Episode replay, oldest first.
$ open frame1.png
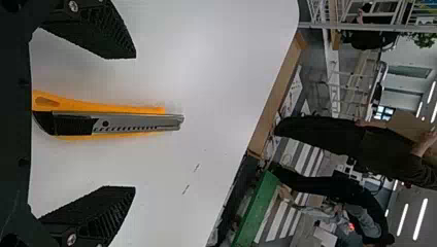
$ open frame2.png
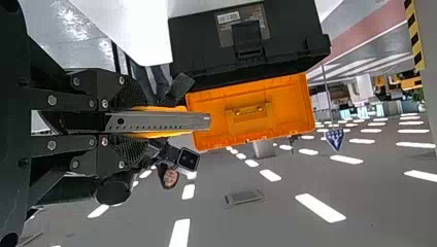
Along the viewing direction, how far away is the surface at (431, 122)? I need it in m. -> 2.10 m.
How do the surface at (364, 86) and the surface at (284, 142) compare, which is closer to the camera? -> The surface at (364, 86).
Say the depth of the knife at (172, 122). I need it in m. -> 0.20 m.
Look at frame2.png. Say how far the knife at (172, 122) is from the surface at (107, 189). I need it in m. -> 0.40 m.
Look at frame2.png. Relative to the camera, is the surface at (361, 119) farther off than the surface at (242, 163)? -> Yes.
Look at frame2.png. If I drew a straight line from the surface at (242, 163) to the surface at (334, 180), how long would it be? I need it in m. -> 3.11 m.
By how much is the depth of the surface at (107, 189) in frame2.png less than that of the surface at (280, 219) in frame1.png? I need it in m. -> 3.60 m.
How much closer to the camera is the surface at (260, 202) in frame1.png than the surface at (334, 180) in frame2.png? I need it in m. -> 2.39 m.
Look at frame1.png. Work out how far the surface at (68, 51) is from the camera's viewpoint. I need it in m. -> 0.17 m.
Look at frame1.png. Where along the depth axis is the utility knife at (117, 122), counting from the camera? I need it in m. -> 0.20 m.
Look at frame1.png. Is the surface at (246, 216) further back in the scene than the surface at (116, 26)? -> Yes.
